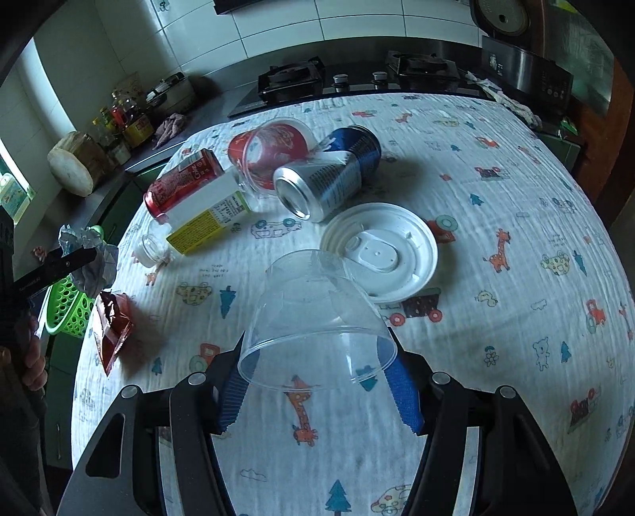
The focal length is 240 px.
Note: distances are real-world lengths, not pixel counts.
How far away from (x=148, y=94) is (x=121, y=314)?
1.024 metres

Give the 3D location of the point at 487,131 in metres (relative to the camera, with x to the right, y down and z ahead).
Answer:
(0.288, -0.235, 0.286)

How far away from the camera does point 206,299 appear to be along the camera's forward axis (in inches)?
8.73

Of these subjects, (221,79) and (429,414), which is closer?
(429,414)

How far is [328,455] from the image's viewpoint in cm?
13.2

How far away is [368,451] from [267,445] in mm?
72

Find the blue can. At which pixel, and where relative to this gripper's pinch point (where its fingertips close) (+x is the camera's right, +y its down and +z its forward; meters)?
(330,175), offset (0.010, -0.117, 0.068)

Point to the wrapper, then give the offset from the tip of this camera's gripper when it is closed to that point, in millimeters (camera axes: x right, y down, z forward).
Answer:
(113, 326), offset (-218, 23, 59)

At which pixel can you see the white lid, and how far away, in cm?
(381, 254), 19.8 cm

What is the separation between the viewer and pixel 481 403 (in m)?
0.060

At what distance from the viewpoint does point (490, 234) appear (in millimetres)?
192

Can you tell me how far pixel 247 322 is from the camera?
0.657 feet

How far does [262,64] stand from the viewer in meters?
0.726

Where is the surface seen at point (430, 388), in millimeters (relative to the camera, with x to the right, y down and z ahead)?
(38, 39, 68)

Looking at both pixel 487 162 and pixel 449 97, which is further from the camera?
pixel 449 97

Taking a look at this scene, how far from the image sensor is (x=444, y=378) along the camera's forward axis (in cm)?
7.0

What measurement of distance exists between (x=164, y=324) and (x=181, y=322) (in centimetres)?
2.6

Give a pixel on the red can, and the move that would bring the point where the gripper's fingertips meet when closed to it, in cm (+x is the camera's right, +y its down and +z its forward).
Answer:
(183,179), offset (-16.9, -15.1, 13.0)

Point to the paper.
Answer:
[104,270]

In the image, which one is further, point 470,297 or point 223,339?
point 223,339

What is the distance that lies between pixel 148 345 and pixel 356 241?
0.240 m

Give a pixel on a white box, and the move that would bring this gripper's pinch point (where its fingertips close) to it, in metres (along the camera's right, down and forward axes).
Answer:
[208, 214], offset (-0.118, -0.096, 0.112)

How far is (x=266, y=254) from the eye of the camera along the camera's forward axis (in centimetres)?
23.5
